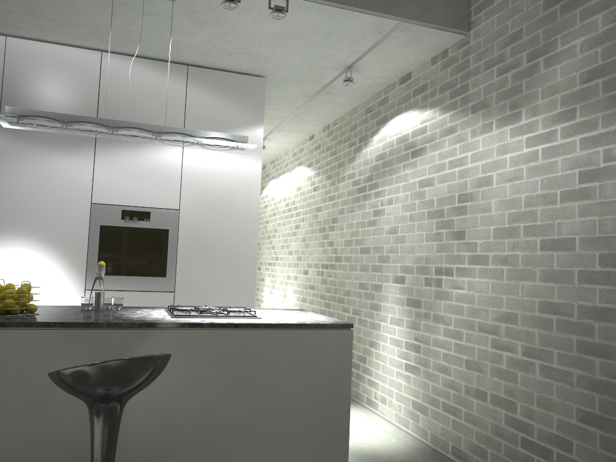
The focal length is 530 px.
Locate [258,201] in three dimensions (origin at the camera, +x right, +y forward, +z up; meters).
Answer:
(-0.44, 4.78, 0.27)

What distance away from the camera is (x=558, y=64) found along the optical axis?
299 centimetres

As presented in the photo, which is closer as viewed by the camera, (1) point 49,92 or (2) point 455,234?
(2) point 455,234

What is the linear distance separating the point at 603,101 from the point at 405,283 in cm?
217

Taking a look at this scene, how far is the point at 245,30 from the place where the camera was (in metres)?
3.93

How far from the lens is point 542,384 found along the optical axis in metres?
2.95

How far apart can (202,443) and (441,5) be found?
3.21 m

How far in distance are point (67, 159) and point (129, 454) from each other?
2614 millimetres

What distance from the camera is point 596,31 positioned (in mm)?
2762

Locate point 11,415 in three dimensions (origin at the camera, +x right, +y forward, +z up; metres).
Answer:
(-1.34, 2.40, -0.83)

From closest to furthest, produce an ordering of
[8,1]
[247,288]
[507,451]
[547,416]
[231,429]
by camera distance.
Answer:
1. [231,429]
2. [547,416]
3. [507,451]
4. [8,1]
5. [247,288]

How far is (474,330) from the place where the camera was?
3.54 metres

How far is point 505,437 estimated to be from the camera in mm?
3207

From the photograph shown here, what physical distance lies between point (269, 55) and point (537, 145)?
7.50 ft

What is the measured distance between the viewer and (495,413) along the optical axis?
10.8 feet

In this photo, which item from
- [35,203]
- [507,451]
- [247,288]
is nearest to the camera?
[507,451]

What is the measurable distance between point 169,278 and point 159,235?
0.37m

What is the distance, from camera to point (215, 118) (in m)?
4.69

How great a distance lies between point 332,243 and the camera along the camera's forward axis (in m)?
6.04

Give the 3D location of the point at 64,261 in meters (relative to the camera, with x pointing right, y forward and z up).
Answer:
(-1.93, 4.24, -0.25)

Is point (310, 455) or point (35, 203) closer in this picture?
point (310, 455)

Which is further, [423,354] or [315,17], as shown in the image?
[423,354]

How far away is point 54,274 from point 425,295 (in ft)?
9.58
